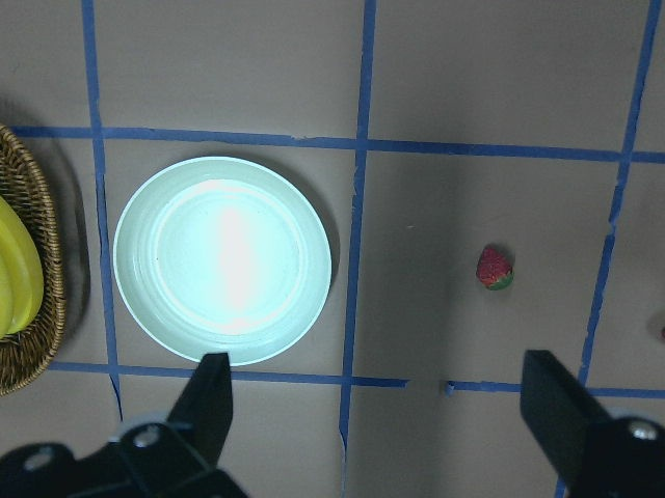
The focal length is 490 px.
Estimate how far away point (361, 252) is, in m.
0.461
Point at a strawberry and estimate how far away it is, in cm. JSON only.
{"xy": [495, 269], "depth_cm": 43.9}
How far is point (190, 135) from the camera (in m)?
0.435
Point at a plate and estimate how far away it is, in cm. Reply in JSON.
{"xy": [222, 265], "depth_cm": 46.0}
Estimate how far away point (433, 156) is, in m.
0.438
